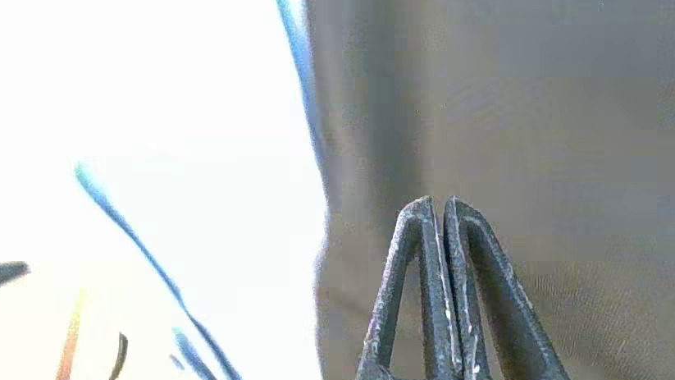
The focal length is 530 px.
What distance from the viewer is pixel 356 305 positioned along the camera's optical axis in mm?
305

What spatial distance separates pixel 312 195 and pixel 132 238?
193 mm

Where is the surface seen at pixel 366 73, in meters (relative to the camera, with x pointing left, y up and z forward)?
(-0.015, 0.059, 0.272)

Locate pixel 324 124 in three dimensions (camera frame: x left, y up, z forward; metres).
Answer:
(0.007, 0.036, 0.301)

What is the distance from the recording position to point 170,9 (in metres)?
0.386

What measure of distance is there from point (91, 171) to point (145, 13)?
140 mm

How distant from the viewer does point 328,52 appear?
29.0cm

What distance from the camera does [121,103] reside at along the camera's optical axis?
425 millimetres

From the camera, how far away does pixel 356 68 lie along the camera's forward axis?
0.276m

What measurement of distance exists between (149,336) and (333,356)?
19.0cm

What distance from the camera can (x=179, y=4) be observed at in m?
0.379

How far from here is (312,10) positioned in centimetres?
29.7

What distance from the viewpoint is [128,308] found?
45.4cm

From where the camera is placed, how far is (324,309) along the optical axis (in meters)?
0.326

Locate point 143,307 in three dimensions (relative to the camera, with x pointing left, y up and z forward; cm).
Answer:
(15.5, -9.5, 44.0)
